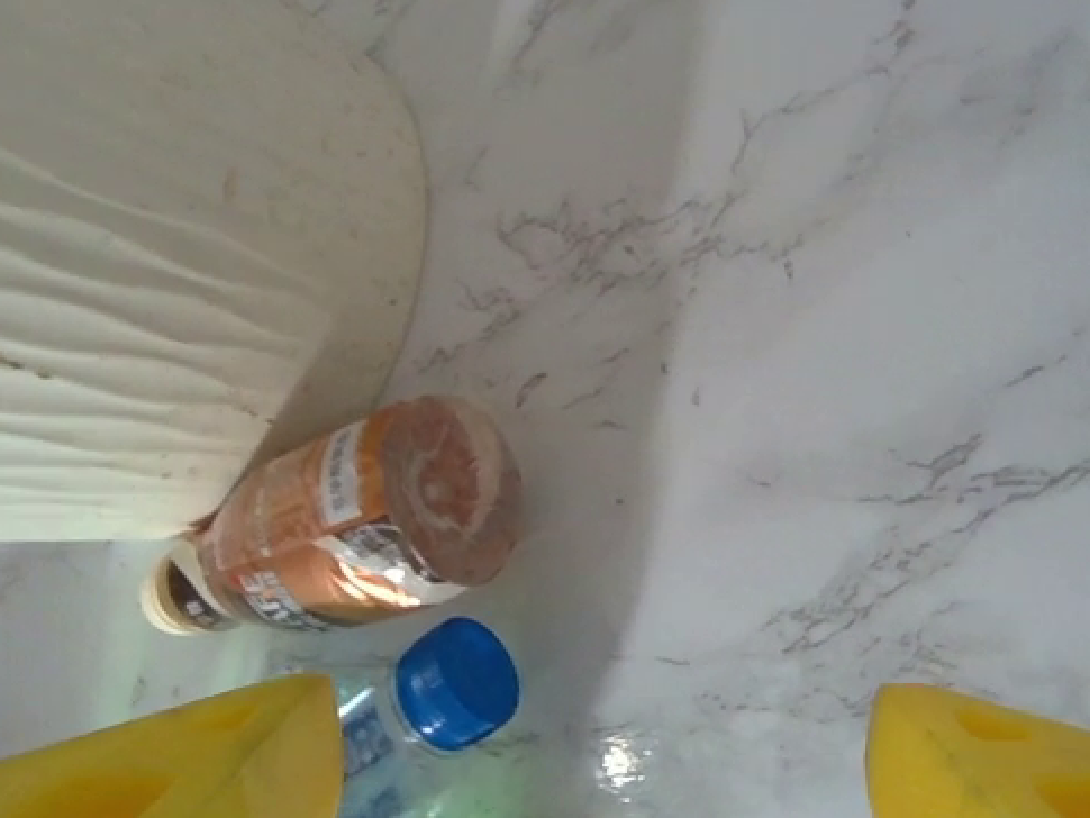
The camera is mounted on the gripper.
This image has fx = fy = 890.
> Which way should a virtual pan shift the view, right or left, so that the copper-brown bottle located at (365, 513) drifts toward the centre?
left
> Using the usual image convention with the origin at the top-left corner, which has a greater row index: the blue cap located at (457, 682) or the copper-brown bottle located at (365, 513)?
the blue cap
> To put the copper-brown bottle located at (365, 513) at the image centre by sliding the object itself, should it move right or left?
right
> If this photo were rotated 180 degrees, which would then sit nearer the bottom edge, the copper-brown bottle located at (365, 513) or the blue cap located at (457, 682)?
the copper-brown bottle
